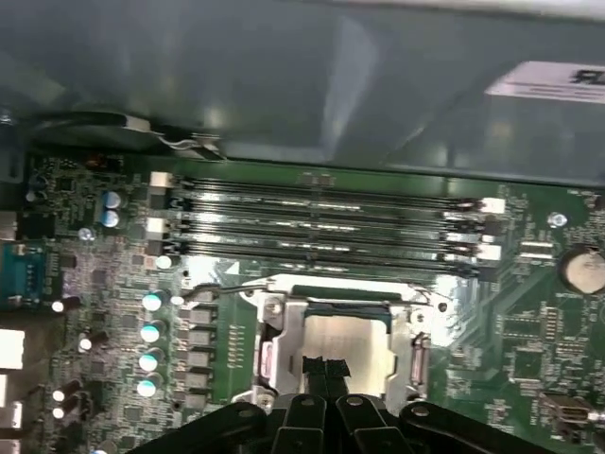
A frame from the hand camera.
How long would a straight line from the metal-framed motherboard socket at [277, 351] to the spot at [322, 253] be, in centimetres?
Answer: 5.1 cm
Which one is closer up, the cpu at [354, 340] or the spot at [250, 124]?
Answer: The spot at [250, 124]
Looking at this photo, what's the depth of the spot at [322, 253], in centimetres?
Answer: 18.3 cm
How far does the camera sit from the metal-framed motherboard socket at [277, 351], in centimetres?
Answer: 17.3 cm
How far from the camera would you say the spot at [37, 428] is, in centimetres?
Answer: 18.2 cm
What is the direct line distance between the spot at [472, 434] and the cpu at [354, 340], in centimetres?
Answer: 8.1 cm
